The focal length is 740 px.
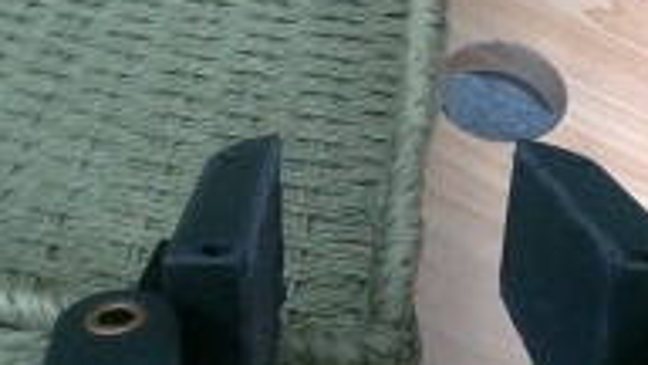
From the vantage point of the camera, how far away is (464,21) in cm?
29.2

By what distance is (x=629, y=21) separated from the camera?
29.5 cm

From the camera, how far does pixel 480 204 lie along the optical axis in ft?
0.814

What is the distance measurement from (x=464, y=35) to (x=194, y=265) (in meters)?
0.235

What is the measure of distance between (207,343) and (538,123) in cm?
21.4

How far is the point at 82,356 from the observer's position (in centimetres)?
6.4

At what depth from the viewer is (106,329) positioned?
0.069 m

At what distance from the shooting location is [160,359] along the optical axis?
0.213 ft

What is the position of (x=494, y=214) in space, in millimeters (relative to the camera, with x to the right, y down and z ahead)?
(57, 11, 246)

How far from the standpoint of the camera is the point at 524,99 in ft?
0.892

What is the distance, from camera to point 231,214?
8.1 centimetres

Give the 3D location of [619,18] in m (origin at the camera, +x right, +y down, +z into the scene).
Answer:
(0.120, -0.066, 0.295)

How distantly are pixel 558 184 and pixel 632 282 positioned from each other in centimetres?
1.9

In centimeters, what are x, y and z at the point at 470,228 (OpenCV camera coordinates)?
(4.9, 1.5, 24.3)

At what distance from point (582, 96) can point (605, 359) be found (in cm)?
21.4

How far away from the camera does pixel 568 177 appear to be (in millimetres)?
91
